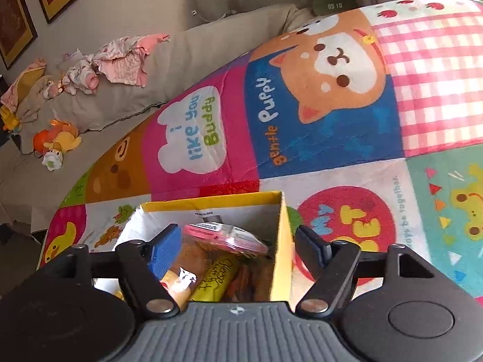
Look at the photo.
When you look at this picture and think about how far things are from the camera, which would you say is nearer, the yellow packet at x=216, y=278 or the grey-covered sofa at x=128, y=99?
yellow packet

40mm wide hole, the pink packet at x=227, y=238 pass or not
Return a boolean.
true

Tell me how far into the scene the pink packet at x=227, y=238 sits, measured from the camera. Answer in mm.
214

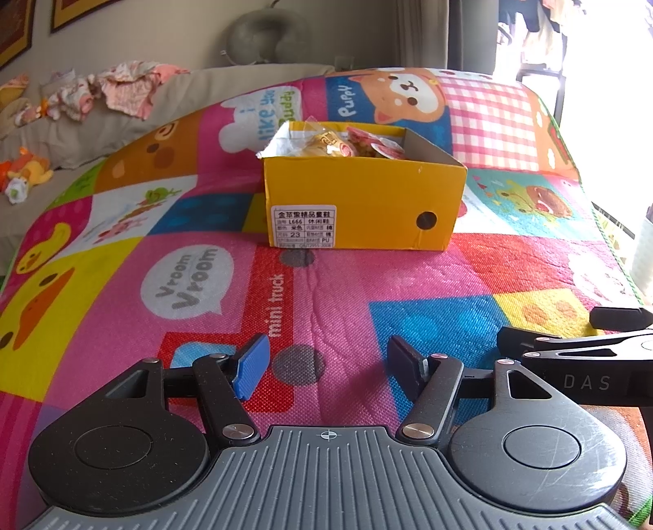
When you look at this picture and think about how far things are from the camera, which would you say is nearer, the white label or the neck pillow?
white label

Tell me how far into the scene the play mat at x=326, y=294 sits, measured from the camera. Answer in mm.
206

